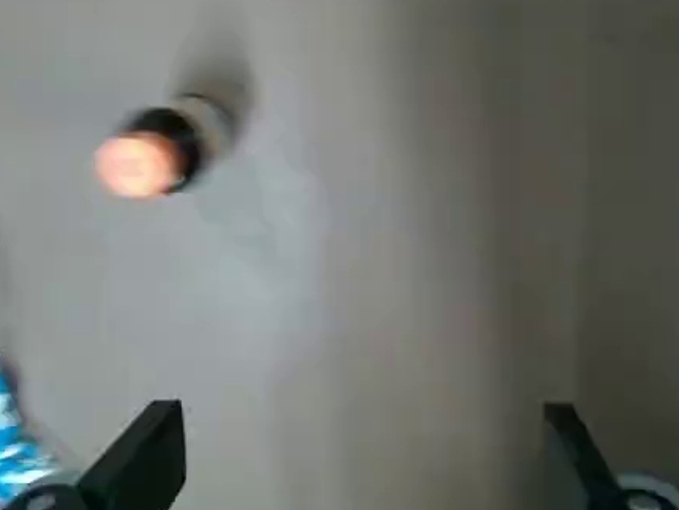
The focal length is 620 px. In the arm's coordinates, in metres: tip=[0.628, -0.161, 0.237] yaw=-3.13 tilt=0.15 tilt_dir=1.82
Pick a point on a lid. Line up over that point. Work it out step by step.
Lid: at (138, 165)
Going straight down, the gripper lands at: (377, 191)
Gap right in the image ≈ -0.109 m
Gap up in the image ≈ 0.038 m
Image right, in the arm's axes = (cos(yaw), sin(yaw)) = (cos(-3.13), sin(-3.13)) = (-1.000, -0.012)
Image up, in the arm's axes = (-sin(yaw), cos(yaw)) = (0.012, -1.000)
Move = gap right × image right + gap up × image up = -0.109 × (-1.000, -0.012) + 0.038 × (0.012, -1.000) = (0.109, -0.037) m
Goal = tip + move = (0.628, -0.161) + (0.109, -0.037) = (0.737, -0.198) m
Length of the move = √(0.109² + (-0.037)²) = 0.115 m
Lined up to begin with (within 0.02 m)? 0.115 ≥ 0.02, so no
